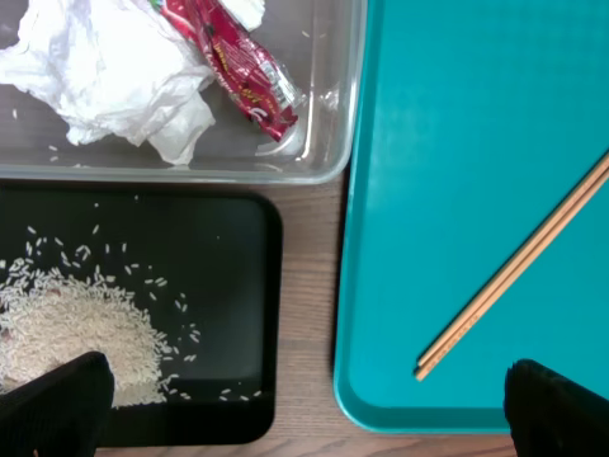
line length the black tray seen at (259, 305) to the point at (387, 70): 8.0 inches.
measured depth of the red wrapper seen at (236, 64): 10.3 inches.
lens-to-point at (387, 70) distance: 12.0 inches.
